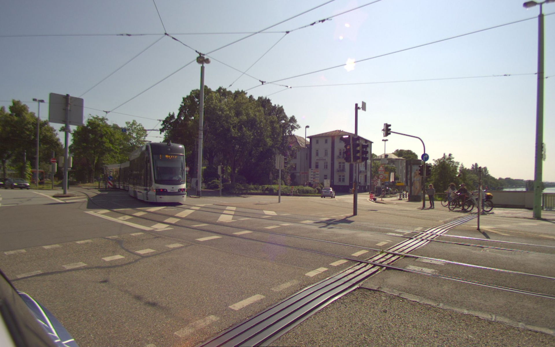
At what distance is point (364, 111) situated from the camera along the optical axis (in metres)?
12.7

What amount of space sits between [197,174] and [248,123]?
42.5 feet

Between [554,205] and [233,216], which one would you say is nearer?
[233,216]

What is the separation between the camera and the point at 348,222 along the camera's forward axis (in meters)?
10.3

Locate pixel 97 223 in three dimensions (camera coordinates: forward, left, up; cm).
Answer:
(980, 598, -169)

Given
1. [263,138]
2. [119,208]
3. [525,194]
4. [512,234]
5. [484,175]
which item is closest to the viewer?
[512,234]

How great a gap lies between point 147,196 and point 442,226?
1461 cm

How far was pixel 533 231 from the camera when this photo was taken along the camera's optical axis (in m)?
9.08

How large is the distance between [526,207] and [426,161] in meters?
6.54

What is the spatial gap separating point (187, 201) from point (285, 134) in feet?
140

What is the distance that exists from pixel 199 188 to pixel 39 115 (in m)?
31.6

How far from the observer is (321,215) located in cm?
1259

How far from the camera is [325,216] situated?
499 inches

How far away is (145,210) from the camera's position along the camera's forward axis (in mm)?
14833

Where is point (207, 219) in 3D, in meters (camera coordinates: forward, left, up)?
(11.09, 2.55, -1.75)

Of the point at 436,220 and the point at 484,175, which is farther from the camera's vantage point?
the point at 436,220

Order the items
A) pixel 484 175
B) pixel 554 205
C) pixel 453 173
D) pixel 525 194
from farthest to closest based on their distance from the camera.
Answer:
pixel 453 173 > pixel 525 194 > pixel 554 205 > pixel 484 175

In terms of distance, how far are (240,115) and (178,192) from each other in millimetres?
25354

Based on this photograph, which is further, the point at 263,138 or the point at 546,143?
the point at 263,138

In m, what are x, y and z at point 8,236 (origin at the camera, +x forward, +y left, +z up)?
(7.66, 7.02, -1.66)

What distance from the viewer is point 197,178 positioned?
27.1 metres

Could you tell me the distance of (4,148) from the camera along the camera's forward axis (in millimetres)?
43445

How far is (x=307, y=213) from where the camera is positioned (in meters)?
13.8
